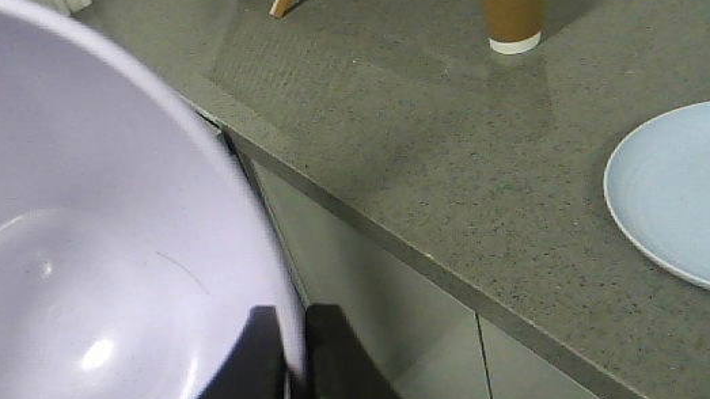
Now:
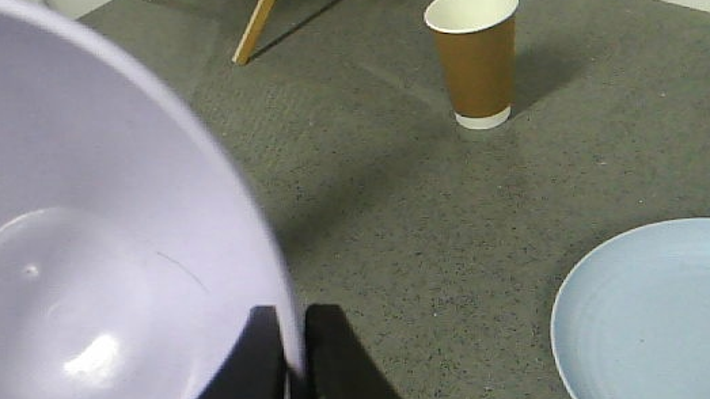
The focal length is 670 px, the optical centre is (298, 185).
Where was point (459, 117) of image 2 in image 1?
[494, 43]
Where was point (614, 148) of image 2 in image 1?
[637, 59]
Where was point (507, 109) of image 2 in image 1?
[537, 34]
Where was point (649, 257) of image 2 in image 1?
[681, 135]
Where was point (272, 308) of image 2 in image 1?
on the gripper
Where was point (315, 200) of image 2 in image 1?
[368, 121]
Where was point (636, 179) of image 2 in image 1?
[660, 82]
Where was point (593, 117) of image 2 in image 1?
[616, 37]
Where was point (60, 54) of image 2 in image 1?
moved
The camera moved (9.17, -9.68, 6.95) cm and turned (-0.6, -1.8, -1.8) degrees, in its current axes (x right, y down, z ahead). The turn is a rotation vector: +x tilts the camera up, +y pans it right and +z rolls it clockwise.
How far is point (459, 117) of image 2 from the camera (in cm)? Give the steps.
Match in image 1: (494, 43)
Lens distortion: small
Without the rotation = (494, 43) rotated by (0.6, 1.8, 1.8) degrees = (522, 41)
Disparity in y = 41 - 117 = -76 px
Pixels from centre = 41 - 185 = -144 px
Depth = (focal length * move down - pixels from centre * move ahead) / disparity = (670 * (-9.68) - (-144) * 6.95) / (-76) = (-6485.6 - (-1000.8)) / (-76) = -5484.8 / (-76) = 72.2 cm
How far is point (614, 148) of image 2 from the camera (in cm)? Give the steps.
Match in image 1: (637, 59)
Lens distortion: small
Without the rotation = (637, 59) rotated by (0.6, 1.8, 1.8) degrees = (669, 61)
Disparity in y = 61 - 148 = -87 px
Pixels from centre = 61 - 185 = -124 px
Depth = (focal length * move down - pixels from centre * move ahead) / disparity = (670 * (-9.68) - (-124) * 6.95) / (-87) = (-6485.6 - (-861.8)) / (-87) = -5623.8 / (-87) = 64.6 cm
